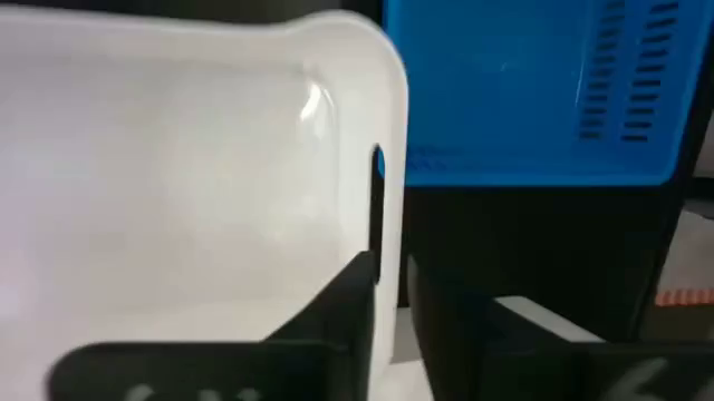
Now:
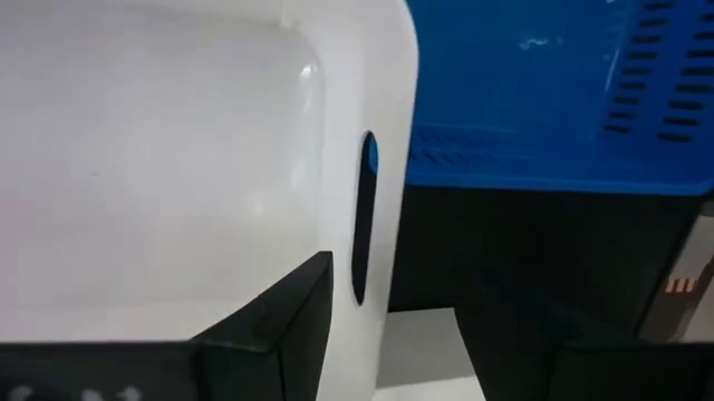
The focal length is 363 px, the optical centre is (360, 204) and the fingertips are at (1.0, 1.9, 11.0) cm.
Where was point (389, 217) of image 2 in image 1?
[395, 216]
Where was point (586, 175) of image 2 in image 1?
[557, 171]
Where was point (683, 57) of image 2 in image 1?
[634, 72]
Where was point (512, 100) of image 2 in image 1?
[496, 116]
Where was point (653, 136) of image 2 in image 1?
[617, 139]
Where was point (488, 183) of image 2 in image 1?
[475, 180]
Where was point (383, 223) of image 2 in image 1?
[390, 222]
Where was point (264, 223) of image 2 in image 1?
[295, 234]
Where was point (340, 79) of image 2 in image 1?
[350, 109]
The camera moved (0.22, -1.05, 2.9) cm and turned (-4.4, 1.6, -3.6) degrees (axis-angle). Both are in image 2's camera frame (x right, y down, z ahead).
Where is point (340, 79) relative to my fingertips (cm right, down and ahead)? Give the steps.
Same point in image 1: (350, 109)
Lens distortion: small
Corrected for the turn = (350, 109) rotated by (4.4, -1.6, 3.6) degrees = (347, 78)
Disparity in x = 347 − 340 = 7 px, too small to triangulate
Depth by eye ≈ 13.5 cm
Right of the camera = (x − centre x) × depth / focal length = (340 − 360) × 13.5 / 363 = -0.7 cm
Down from the camera = (y − centre y) × depth / focal length = (79 − 204) × 13.5 / 363 = -4.6 cm
Offset = (right, down, depth) − fingertips = (-0.7, -4.6, 13.5) − (1.0, 1.9, 11.0) = (-1.7, -6.5, 2.5) cm
Between the fingers? no
